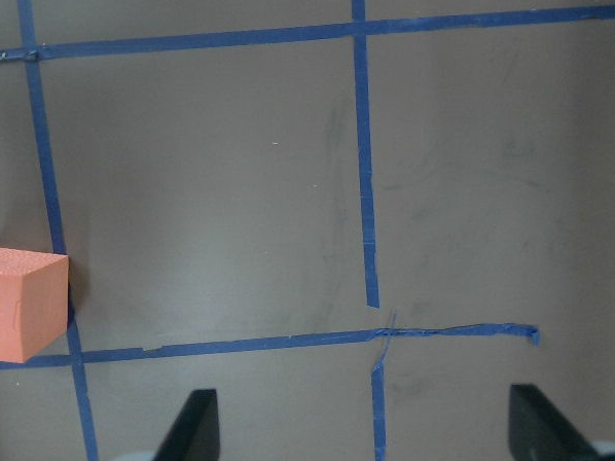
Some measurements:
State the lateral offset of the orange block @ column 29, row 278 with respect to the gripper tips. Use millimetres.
The side-to-side move that centers the gripper on the orange block @ column 29, row 278 is 217 millimetres to the left.

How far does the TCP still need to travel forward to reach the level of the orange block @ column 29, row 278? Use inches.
The approach-axis offset between the TCP and the orange block @ column 29, row 278 is 6.6 inches.

